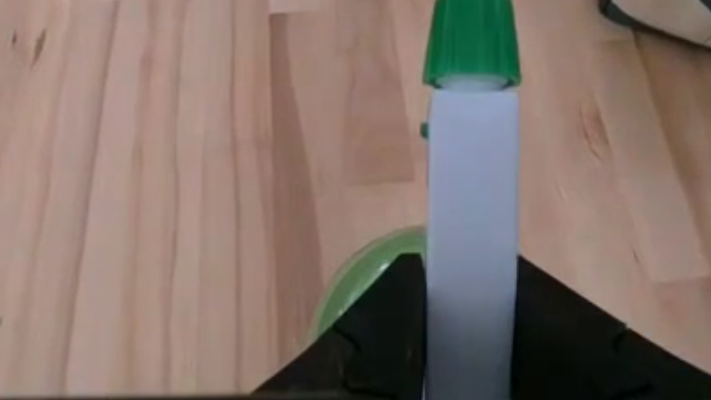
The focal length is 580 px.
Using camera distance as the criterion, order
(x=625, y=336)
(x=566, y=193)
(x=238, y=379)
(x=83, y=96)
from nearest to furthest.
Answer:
(x=625, y=336) → (x=238, y=379) → (x=566, y=193) → (x=83, y=96)

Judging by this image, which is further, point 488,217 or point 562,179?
point 562,179

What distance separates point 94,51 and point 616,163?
0.379 metres

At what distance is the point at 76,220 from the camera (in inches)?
14.99

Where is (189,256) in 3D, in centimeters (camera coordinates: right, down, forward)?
(-10.0, 3.4, 36.8)

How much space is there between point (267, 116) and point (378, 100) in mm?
78

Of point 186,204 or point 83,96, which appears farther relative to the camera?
point 83,96

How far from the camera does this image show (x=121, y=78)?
425mm

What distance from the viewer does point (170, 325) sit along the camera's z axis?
13.82 inches

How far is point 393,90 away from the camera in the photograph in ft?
1.362

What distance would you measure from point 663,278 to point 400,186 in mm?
177

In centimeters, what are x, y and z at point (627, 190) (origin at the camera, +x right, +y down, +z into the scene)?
(18.3, -0.7, 37.7)

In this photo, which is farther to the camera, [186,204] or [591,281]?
[186,204]

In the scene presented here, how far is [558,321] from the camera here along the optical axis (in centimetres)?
7.4

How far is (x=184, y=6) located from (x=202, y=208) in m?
0.170

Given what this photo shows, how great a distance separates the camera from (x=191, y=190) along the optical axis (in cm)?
38.7

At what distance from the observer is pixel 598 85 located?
1.352 feet

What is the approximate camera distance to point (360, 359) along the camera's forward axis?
68 millimetres

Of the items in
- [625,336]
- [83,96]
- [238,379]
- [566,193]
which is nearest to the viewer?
[625,336]

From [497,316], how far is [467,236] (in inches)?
0.51

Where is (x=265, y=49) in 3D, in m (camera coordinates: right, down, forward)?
(-0.065, -0.110, 0.432)

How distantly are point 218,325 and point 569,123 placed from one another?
0.879 ft

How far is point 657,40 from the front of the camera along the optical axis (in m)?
0.428
